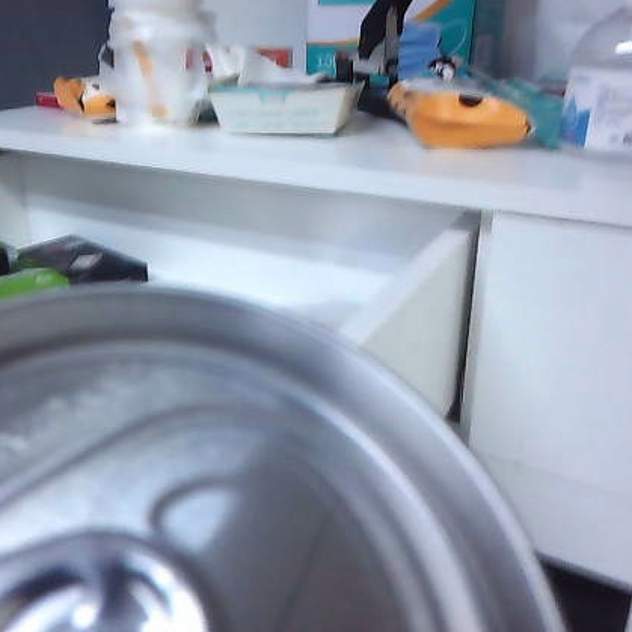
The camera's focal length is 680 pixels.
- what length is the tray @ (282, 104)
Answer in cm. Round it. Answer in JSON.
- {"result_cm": 13}
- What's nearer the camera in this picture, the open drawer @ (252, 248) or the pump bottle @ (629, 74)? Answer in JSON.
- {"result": "pump bottle"}
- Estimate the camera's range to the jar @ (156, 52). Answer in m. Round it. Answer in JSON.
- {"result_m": 0.64}
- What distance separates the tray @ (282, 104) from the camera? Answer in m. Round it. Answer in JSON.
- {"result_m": 0.61}
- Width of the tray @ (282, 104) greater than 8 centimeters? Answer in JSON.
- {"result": false}
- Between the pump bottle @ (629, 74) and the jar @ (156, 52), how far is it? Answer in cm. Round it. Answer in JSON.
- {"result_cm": 39}
